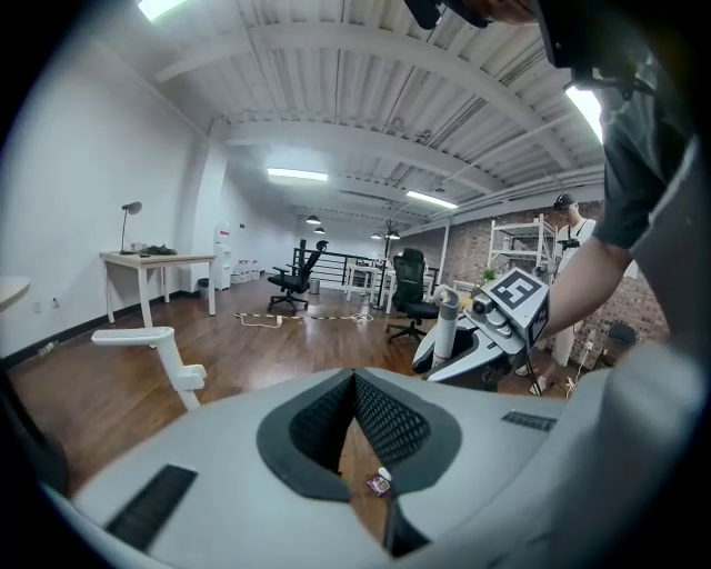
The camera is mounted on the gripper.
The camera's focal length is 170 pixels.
Question: Is point (251,307) at less than 460 centimeters from the camera?
Answer: yes

Question: Along the viewing direction, how far away is point (457,196)? Roughly is fine.
Answer: 433 centimeters

Question: Which one is more distant from the lens: point (346,350) or point (289,203)?
Answer: point (289,203)

Question: In this picture, how far from the camera is point (351,195)? Roughly is fine.
Answer: 518 centimeters

Question: Find the distance between point (300,206) and the camera. Roughly is fine.
Answer: 626 centimeters

Question: What's the distance from my viewpoint to point (344,216)? Roughly is fine.
Answer: 637 centimeters

